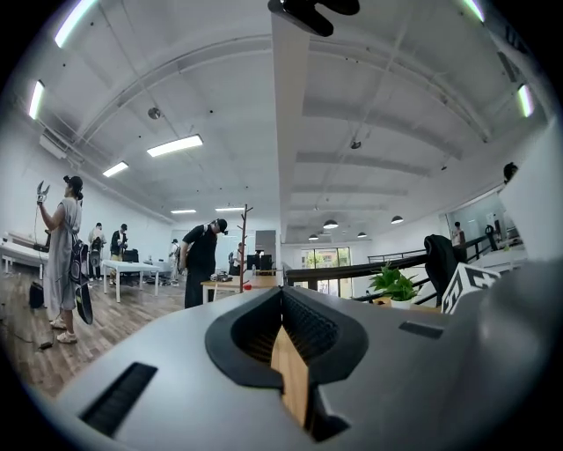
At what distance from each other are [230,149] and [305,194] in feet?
10.358

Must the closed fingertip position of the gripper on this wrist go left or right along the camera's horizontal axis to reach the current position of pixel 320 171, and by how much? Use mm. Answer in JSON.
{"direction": "right", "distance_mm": 1221}

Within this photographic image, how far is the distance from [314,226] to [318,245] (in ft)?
3.473

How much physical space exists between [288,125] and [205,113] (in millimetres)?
2283

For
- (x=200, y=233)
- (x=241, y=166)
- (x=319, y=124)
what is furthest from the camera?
(x=241, y=166)

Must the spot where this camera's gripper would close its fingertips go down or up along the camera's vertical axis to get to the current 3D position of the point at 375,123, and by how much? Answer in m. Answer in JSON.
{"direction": "up", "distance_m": 2.165}

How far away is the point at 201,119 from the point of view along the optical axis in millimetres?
2080

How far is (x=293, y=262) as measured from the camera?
709.0 cm

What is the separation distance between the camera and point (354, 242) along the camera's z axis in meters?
7.197

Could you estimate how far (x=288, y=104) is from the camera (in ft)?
2.636

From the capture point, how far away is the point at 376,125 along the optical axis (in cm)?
208.4

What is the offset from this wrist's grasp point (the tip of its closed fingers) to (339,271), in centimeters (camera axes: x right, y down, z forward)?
(37.9, 26.6, 71.0)

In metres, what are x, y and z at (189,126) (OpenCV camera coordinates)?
(-2.014, -2.132, 2.163)

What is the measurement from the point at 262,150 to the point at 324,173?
210.2cm

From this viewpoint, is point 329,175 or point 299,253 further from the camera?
point 299,253

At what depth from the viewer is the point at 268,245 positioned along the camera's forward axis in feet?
19.650

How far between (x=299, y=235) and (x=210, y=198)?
493.0cm

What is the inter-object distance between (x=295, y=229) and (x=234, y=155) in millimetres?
5143

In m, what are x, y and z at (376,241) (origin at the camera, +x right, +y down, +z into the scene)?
(5.629, 1.053, 6.888)

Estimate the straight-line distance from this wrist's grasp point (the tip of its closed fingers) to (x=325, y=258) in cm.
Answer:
760.4

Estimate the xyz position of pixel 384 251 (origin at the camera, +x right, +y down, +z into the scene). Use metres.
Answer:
(5.665, 1.513, 6.193)

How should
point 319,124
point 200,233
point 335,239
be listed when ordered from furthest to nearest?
point 335,239 → point 319,124 → point 200,233

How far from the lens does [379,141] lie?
264.5 centimetres

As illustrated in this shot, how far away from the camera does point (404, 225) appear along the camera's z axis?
5.353 meters

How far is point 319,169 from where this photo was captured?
3909 mm

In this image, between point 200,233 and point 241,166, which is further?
point 241,166

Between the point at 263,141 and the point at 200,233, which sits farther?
the point at 263,141
